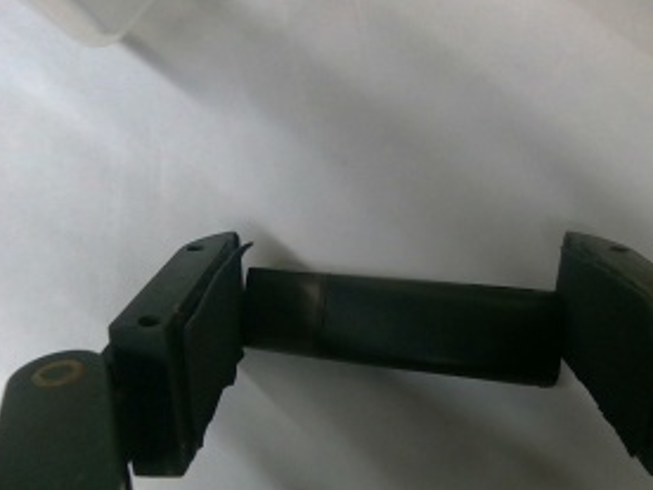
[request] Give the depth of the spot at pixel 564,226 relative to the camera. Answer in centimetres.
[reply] 10.7 cm
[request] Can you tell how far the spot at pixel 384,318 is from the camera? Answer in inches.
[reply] 3.4 in
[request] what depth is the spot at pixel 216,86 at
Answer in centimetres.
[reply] 11.9 cm
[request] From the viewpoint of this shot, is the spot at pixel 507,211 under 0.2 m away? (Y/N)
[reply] Y
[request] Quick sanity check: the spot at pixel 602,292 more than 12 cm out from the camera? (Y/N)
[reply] N
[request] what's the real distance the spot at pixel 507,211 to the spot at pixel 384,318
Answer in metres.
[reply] 0.041 m
